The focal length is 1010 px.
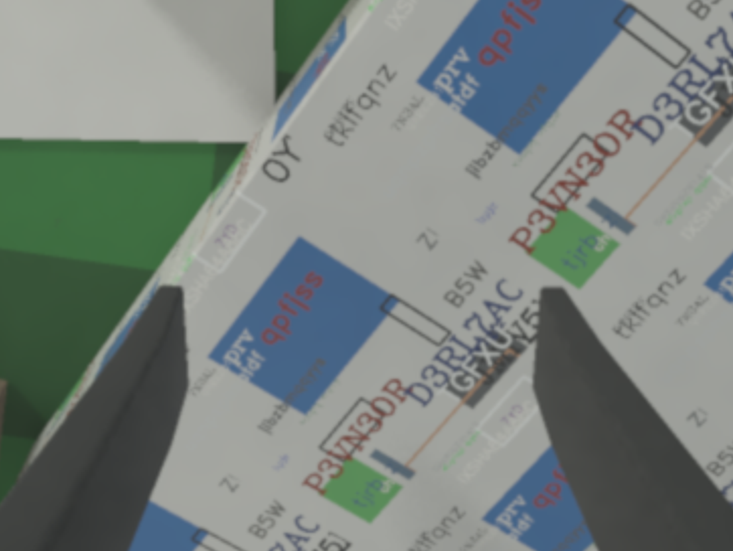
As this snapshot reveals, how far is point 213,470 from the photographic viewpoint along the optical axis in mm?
221

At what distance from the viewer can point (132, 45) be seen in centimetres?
21.1

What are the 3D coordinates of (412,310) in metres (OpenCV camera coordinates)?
(0.009, 0.007, 0.204)

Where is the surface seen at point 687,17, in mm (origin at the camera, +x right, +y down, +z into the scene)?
(57, -46, 178)

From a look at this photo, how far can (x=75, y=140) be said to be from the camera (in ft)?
0.732

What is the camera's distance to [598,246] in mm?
198

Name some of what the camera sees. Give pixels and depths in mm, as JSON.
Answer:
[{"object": "box", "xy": [693, 134], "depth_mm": 188}]

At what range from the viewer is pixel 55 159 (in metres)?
0.225

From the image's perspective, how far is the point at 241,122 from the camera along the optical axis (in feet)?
0.719

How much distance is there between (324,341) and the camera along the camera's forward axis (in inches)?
8.15

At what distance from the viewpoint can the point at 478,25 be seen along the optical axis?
0.178 m
